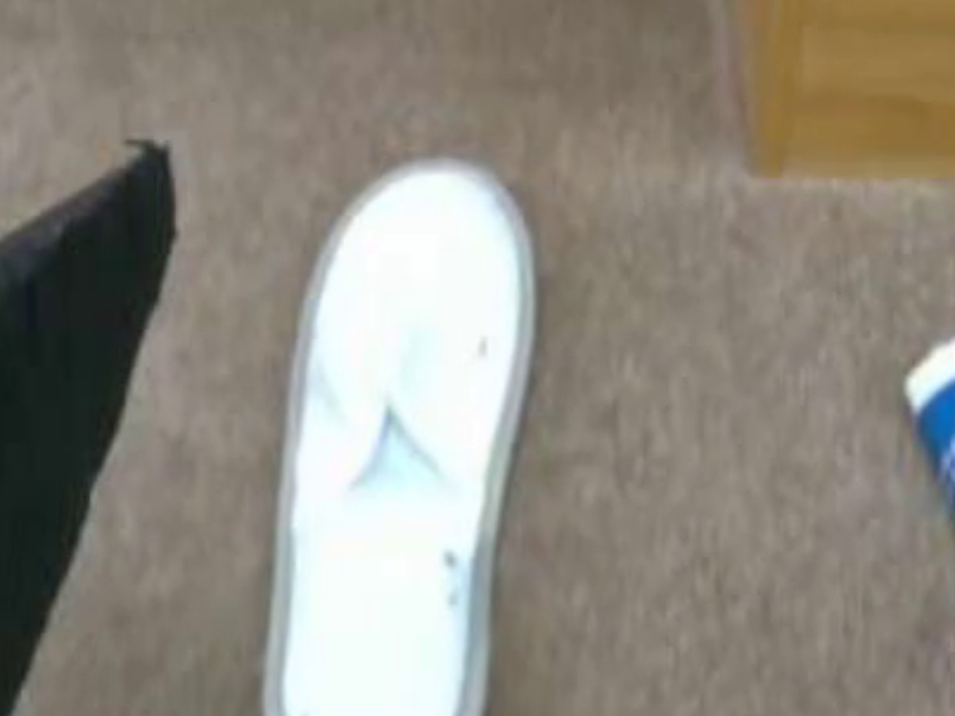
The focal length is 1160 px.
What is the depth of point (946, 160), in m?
0.605
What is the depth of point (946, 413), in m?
0.496
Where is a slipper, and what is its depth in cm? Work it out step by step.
Position in the image: (401, 482)
Edges: (280, 475), (501, 504)
Size in the image = sqrt((501 - 280)**2 + (504 - 475)**2) = 223 px
Physical size ~ 9.2 cm
Depth = focal length * physical size / size in the image = 1160 * 9.2 / 223 = 47.9 cm
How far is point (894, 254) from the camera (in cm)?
58.1
